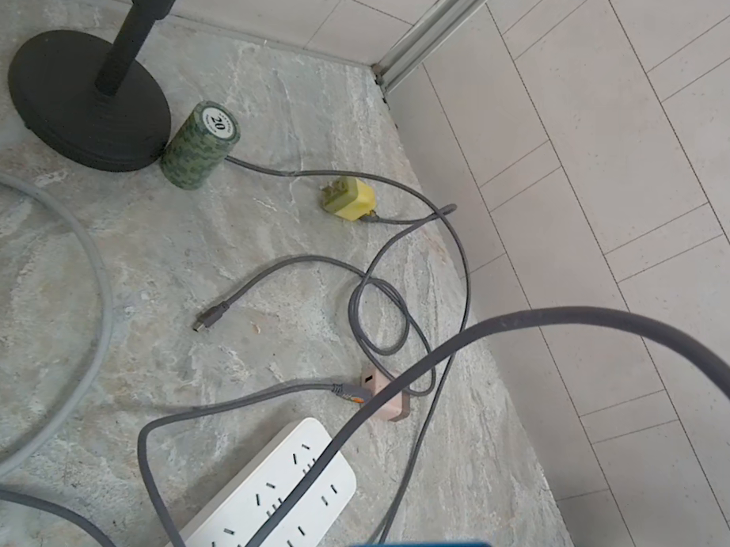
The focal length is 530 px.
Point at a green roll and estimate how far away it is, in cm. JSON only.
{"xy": [207, 134], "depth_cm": 41.3}
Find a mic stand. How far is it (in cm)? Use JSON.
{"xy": [85, 95], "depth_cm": 40.2}
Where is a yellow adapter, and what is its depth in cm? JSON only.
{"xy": [349, 201], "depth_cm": 56.1}
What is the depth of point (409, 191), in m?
0.686
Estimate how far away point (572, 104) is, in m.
0.675
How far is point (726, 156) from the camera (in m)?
0.586
